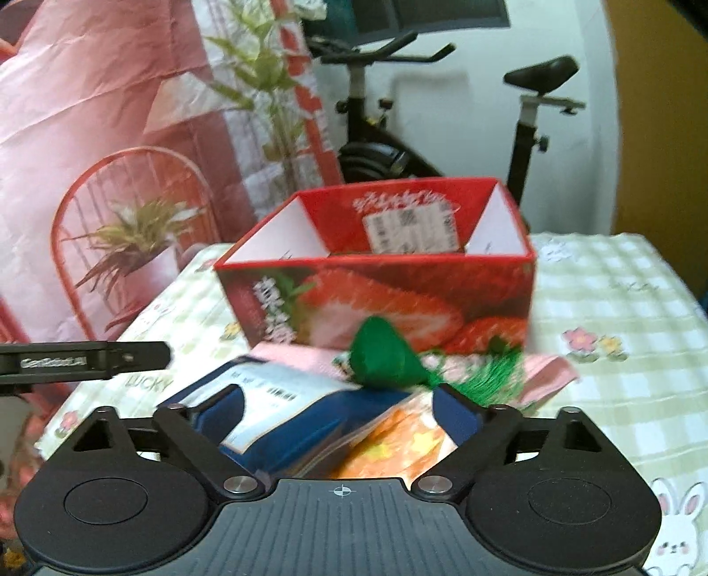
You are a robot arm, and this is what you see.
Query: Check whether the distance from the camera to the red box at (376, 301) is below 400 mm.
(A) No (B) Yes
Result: (B) Yes
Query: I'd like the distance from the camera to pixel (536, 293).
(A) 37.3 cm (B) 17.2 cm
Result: (A) 37.3 cm
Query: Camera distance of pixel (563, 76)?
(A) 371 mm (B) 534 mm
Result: (B) 534 mm
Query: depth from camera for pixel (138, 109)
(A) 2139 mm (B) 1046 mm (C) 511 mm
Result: (C) 511 mm
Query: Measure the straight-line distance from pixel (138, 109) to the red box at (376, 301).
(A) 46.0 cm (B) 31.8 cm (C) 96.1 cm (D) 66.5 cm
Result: (D) 66.5 cm
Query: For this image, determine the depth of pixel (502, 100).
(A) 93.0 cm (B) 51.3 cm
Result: (A) 93.0 cm
